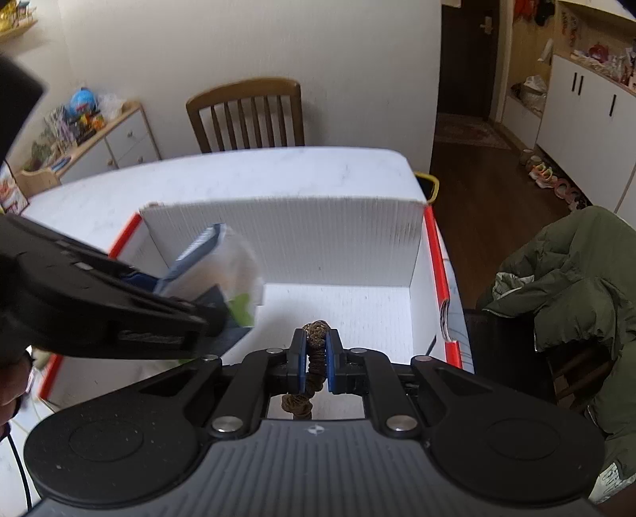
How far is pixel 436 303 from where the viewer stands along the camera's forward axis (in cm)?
18.3

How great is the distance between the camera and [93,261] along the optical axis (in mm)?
142

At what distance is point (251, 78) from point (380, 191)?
0.929 meters

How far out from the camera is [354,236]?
263 millimetres

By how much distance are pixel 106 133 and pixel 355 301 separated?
115.8 cm

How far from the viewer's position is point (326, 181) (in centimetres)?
45.0

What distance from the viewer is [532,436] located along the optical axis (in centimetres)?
4.2

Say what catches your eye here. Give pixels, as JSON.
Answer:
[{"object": "brown woven ring", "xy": [316, 334]}]

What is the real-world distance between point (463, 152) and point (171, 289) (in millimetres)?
2371

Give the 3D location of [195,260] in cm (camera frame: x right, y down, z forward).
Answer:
(-7.5, -0.3, 17.6)

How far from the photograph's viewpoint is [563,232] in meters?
0.428

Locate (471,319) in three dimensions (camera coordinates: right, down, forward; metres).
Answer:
(0.356, 0.122, 0.603)

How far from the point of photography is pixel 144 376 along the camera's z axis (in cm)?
25.4

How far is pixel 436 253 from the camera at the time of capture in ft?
0.633

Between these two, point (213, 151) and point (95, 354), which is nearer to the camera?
point (95, 354)

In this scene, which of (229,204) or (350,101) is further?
(350,101)

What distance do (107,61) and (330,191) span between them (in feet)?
4.353

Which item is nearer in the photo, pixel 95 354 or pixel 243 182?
pixel 95 354
